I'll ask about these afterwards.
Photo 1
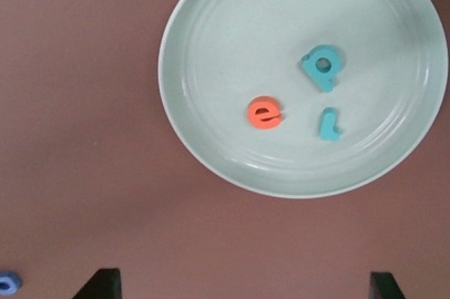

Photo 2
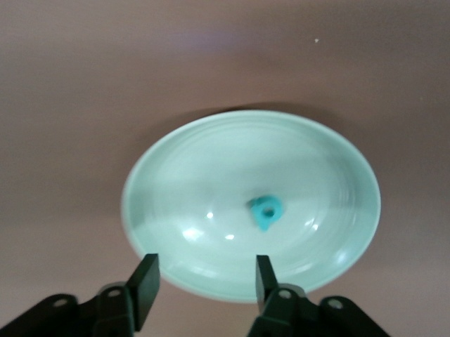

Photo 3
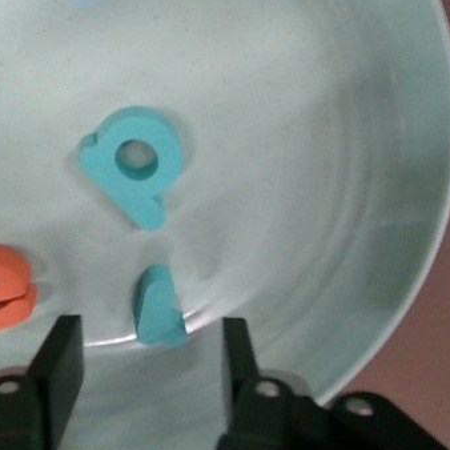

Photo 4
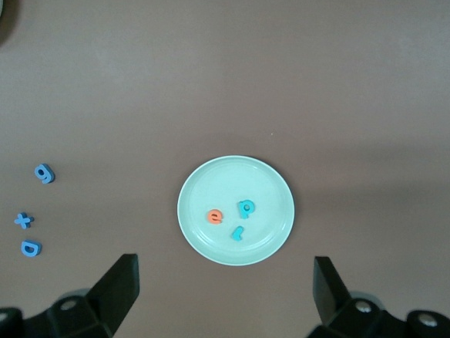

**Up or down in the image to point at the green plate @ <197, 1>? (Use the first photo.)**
Nudge it up.

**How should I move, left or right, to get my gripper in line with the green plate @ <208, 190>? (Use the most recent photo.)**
Left, that's it.

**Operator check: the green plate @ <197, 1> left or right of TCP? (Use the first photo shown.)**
Left, I think.

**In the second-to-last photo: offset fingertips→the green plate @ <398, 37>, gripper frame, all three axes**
You'd move 64 millimetres right, 94 millimetres up and 22 millimetres back.

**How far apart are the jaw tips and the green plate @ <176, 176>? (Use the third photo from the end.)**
I'd put it at 83 millimetres.

